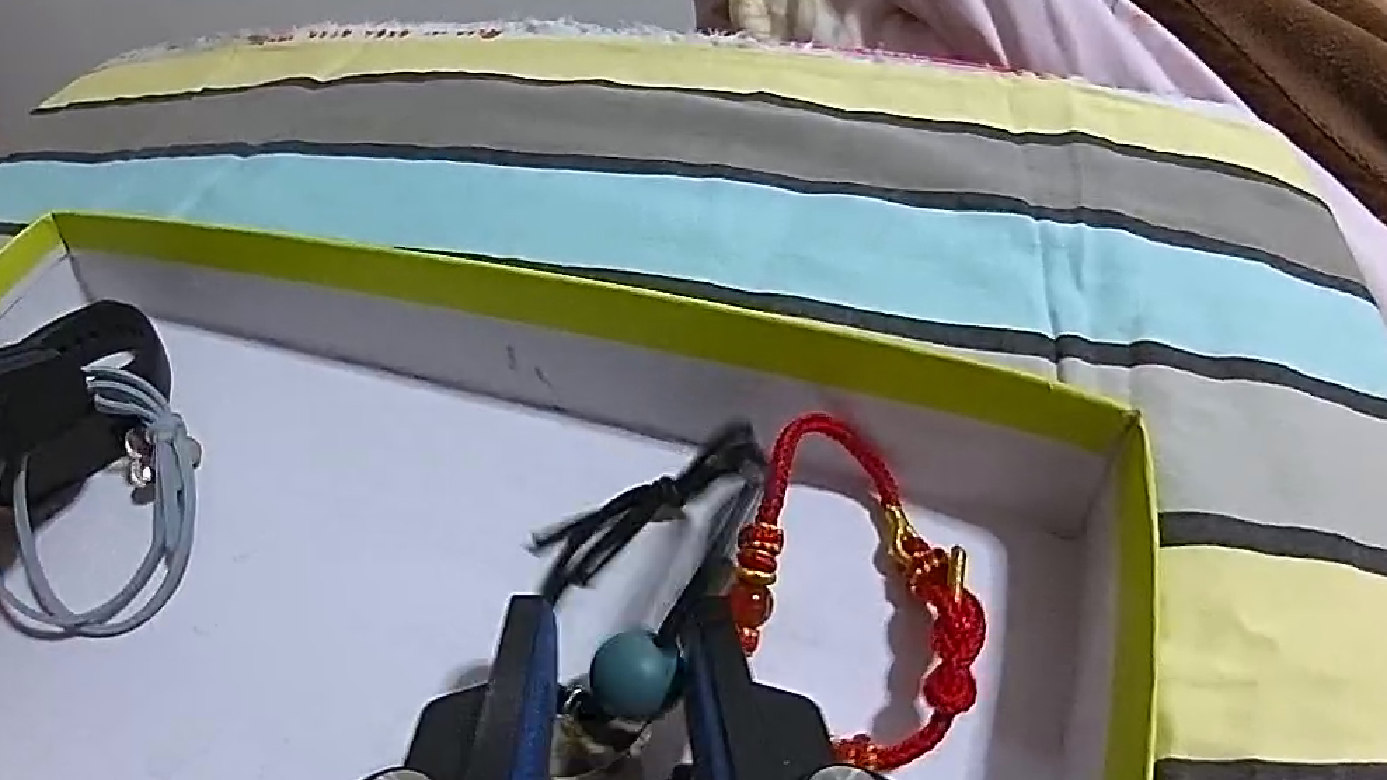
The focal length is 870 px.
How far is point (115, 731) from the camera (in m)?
0.132
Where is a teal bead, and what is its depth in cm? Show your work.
Position in the image: (630, 679)
Opposite edges: (626, 720), (637, 629)
Span in pixels = sqrt((637 - 626)**2 + (720 - 629)**2) = 92 px
Actual span ~ 1.3 cm
Distance from the camera = focal length * actual span / span in pixels = 870 * 1.3 / 92 = 12.3 cm
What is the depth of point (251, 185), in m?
0.263
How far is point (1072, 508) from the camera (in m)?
0.135
